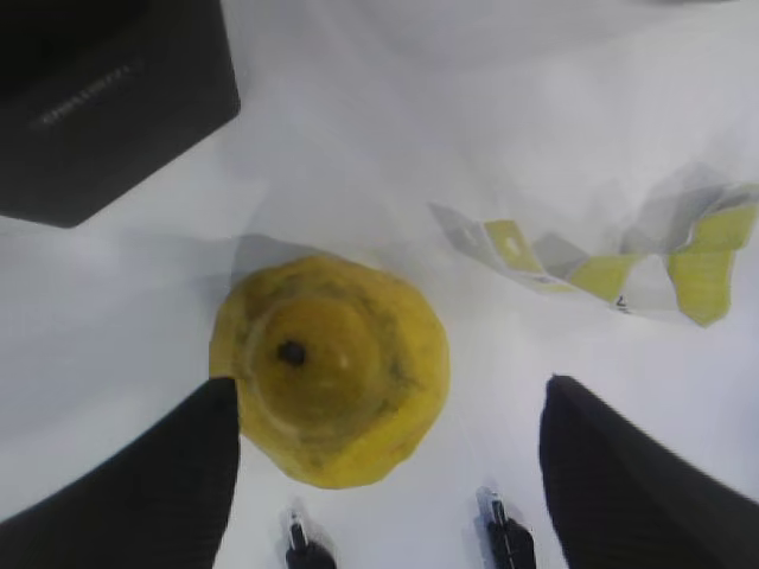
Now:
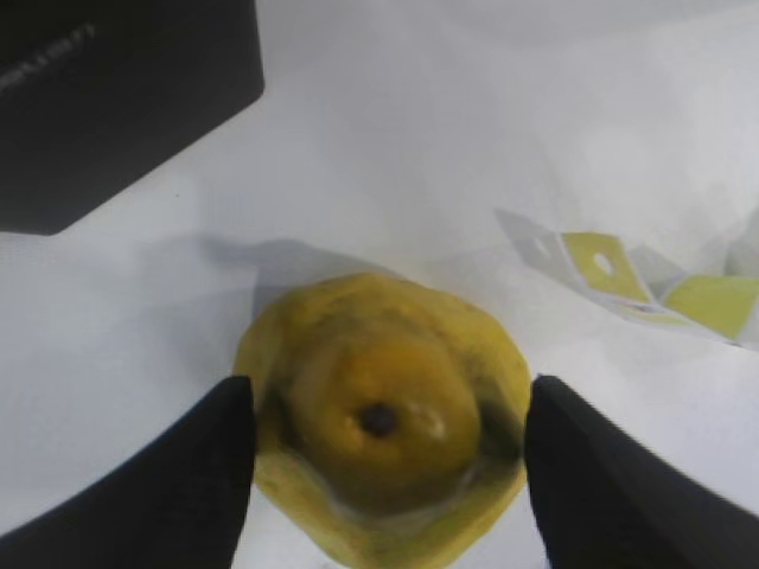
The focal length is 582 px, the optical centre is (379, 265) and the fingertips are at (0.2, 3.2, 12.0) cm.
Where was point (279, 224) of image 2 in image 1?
[250, 220]
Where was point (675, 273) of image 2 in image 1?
[579, 255]
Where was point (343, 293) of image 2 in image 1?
[293, 271]
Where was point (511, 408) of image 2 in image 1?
[418, 356]
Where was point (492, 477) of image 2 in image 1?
[398, 405]
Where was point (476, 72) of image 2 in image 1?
[410, 92]
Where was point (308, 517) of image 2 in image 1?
[265, 438]
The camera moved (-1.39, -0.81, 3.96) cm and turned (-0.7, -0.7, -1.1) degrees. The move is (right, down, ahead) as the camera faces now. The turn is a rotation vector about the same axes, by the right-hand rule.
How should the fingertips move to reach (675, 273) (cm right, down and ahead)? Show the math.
In image 1: (579, 255)
Lens distortion: small
Without the rotation = (579, 255) rotated by (0.7, 0.7, 1.1) degrees = (587, 252)
Disparity in x = 587 - 675 = -88 px
Pixels from centre = 587 - 379 = 208 px
Depth = (focal length * move right - pixels from centre * move ahead) / disparity = (582 * (-1.39) - 208 * 3.96) / (-88) = (-808.98 - 823.68) / (-88) = -1632.66 / (-88) = 18.6 cm
Right of the camera = (x - centre x) * depth / focal length = (675 - 379) * 18.6 / 582 = 9.5 cm
Down from the camera = (y - centre y) * depth / focal length = (273 - 265) * 18.6 / 582 = 0.3 cm
From the fingertips = (right, down, depth) - fingertips = (9.5, 0.3, 18.6) - (0.2, 3.2, 12.0) = (9.3, -2.9, 6.6) cm
Would the fingertips close on that exact spot? no
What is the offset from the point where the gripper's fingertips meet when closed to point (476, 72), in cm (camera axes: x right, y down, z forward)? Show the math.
In image 1: (410, 92)
Lens distortion: small
Without the rotation = (410, 92) rotated by (0.7, 0.7, 1.1) degrees = (421, 85)
Disparity in x = 421 - 476 = -55 px
Pixels from centre = 421 - 379 = 42 px
Depth = (focal length * move right - pixels from centre * move ahead) / disparity = (582 * (-1.39) - 42 * 3.96) / (-55) = (-808.98 - 166.32) / (-55) = -975.3 / (-55) = 17.7 cm
Right of the camera = (x - centre x) * depth / focal length = (476 - 379) * 17.7 / 582 = 2.9 cm
Down from the camera = (y - centre y) * depth / focal length = (72 - 265) * 17.7 / 582 = -5.9 cm
From the fingertips = (right, down, depth) - fingertips = (2.9, -5.9, 17.7) - (0.2, 3.2, 12.0) = (2.7, -9.1, 5.7) cm
Would the fingertips close on that exact spot? no
